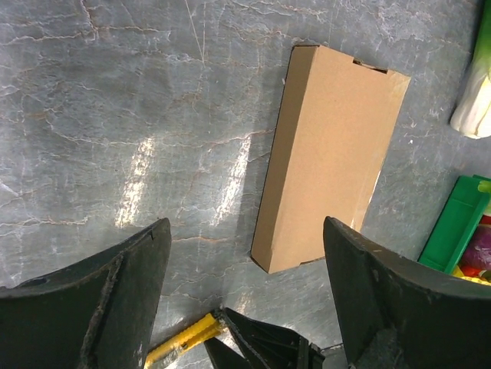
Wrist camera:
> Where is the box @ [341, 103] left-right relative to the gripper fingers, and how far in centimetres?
right 8.1
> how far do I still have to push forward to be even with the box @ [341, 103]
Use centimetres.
13.7
